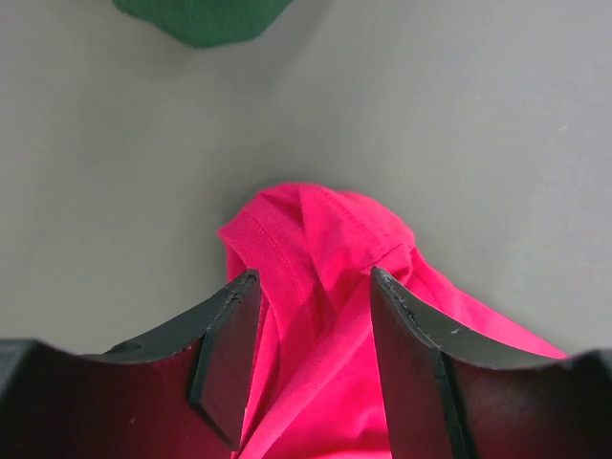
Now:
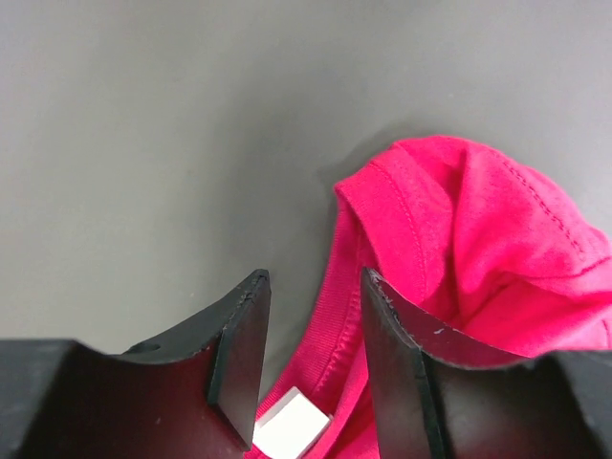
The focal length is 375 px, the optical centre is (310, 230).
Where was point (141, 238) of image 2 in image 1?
[85, 297]
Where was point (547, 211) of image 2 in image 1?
[355, 221]
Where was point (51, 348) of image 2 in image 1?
on the gripper
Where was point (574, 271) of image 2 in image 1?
[376, 258]
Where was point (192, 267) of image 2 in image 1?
[127, 312]
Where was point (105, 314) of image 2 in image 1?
hidden
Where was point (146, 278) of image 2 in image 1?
[93, 327]
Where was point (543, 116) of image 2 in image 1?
[369, 154]
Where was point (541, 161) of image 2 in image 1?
[376, 185]
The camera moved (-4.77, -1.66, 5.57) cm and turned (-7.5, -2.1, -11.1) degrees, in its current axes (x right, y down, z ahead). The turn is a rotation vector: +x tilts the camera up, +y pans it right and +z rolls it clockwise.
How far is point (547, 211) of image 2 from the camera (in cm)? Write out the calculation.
Same point in image 1: (355, 221)
Lens distortion: small
With the camera's turn undone = (355, 221) rotated by (7.5, 2.1, 11.1) degrees = (375, 182)
Disparity in x = 375 - 547 = -172 px
Pixels from centre = 375 - 310 = 65 px
Depth = (focal length * move right - pixels from centre * move ahead) / disparity = (375 * (-4.77) - 65 * 5.57) / (-172) = (-1788.75 - 362.05) / (-172) = -2150.8 / (-172) = 12.5 cm
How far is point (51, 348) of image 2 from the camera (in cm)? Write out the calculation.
Same point in image 1: it moves with the camera, so can't triangulate
Depth by eye ~ 3.5 cm
